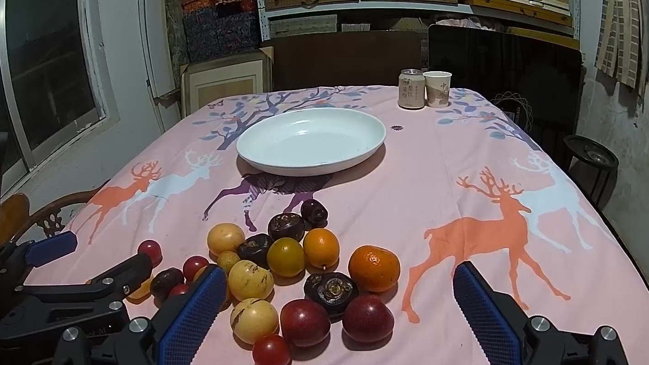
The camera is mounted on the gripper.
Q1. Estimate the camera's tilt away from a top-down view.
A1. 58 degrees.

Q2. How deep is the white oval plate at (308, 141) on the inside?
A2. 3.1 centimetres.

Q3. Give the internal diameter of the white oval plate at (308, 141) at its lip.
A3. 24.5 centimetres.

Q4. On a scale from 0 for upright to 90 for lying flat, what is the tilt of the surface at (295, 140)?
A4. 87 degrees.

